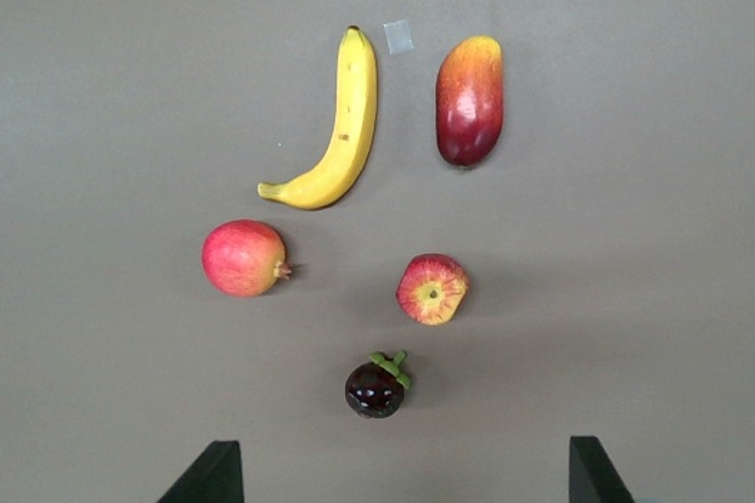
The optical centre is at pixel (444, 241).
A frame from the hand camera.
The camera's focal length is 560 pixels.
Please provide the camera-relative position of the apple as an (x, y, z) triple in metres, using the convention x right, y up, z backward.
(-0.010, -0.046, -0.528)
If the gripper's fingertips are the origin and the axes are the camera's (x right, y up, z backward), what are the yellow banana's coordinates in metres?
(-0.092, 0.171, -0.368)
